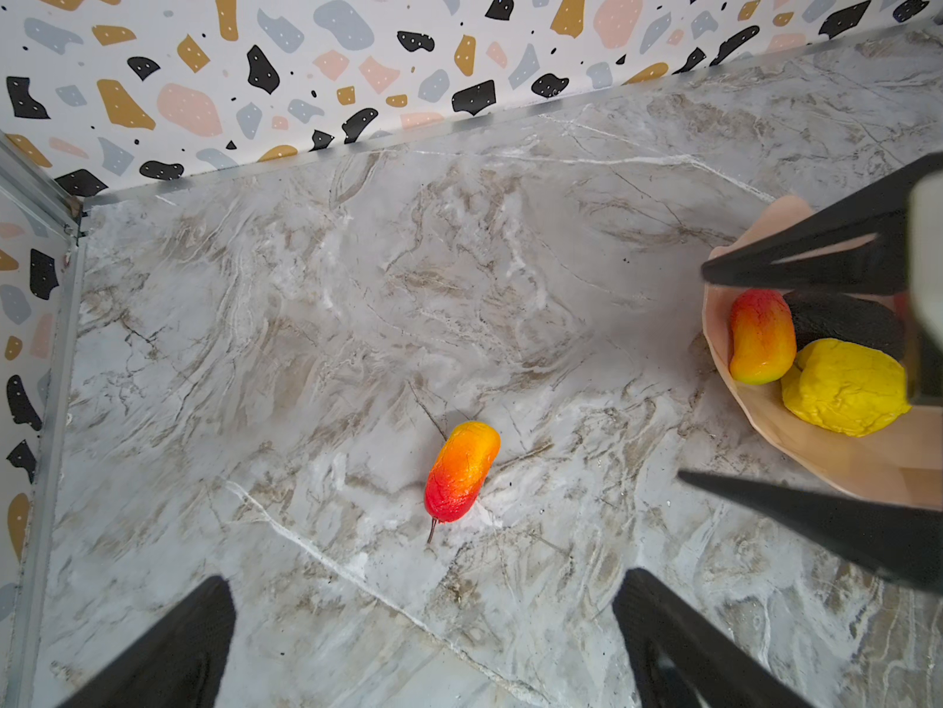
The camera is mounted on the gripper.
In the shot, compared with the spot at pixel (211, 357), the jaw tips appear lower.
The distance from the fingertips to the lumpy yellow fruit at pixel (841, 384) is 374 mm.
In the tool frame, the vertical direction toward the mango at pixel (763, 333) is down.
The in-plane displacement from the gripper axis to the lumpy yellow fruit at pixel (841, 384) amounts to 315 mm right and 52 mm down.
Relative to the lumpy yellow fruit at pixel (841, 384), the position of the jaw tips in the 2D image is lower.
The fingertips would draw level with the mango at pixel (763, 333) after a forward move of 233 mm.
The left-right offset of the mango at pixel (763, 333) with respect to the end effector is 277 mm right.
